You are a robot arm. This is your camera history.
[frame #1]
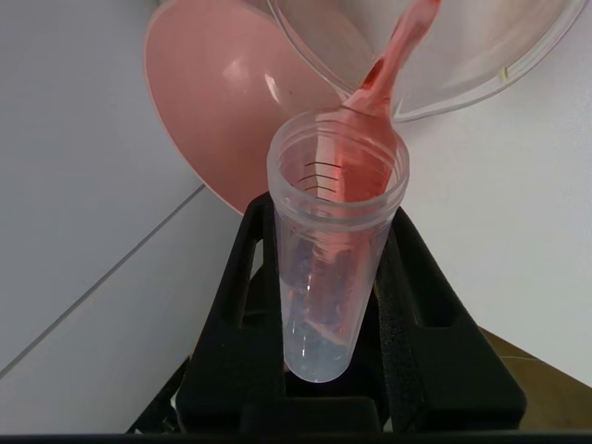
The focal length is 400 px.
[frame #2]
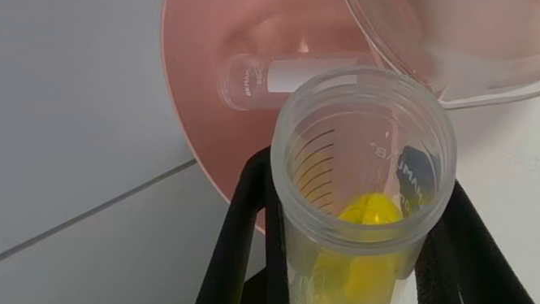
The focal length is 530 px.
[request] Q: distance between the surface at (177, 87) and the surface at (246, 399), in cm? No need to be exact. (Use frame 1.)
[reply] 23 centimetres
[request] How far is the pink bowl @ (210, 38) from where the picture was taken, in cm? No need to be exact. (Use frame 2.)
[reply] 29 centimetres
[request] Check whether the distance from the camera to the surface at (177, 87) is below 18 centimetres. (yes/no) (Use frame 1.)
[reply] no
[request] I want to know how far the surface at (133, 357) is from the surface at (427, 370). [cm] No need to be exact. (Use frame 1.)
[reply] 52 centimetres
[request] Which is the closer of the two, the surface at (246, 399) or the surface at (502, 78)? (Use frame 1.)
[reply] the surface at (246, 399)
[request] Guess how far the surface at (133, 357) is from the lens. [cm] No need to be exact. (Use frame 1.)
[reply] 51 centimetres
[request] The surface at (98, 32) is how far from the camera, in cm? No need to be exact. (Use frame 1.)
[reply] 26 centimetres
